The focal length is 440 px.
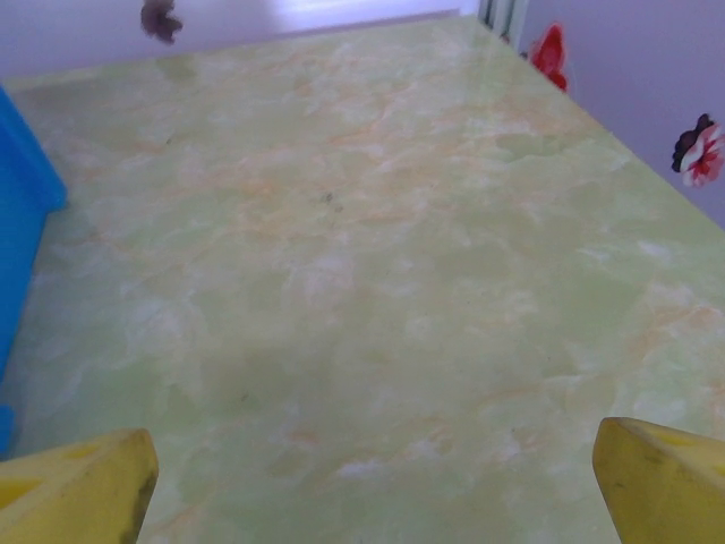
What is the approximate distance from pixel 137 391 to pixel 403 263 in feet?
0.414

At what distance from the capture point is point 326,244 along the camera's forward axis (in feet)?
0.727

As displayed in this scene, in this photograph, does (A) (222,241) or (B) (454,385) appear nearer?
(B) (454,385)

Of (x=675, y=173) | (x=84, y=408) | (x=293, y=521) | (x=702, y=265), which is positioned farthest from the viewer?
(x=675, y=173)

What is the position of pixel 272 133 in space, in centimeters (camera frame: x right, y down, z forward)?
(-6.1, -9.1, 28.7)

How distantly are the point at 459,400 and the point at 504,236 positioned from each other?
93 millimetres

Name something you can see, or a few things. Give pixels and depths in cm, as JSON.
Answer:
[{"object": "tray", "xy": [23, 215], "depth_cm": 21.5}]

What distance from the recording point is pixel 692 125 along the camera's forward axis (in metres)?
0.294

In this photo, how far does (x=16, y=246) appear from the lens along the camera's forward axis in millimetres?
204

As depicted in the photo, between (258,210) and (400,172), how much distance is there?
0.084 meters

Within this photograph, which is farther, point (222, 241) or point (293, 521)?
point (222, 241)

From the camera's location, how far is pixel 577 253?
214 millimetres

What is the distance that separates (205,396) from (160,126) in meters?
0.208

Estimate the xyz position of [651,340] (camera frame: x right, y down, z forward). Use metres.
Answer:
(0.119, 0.028, 0.182)

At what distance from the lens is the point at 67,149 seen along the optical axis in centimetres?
28.1

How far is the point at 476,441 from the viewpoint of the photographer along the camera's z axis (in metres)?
0.157

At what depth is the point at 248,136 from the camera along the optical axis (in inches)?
11.24

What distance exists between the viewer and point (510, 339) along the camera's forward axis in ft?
0.603
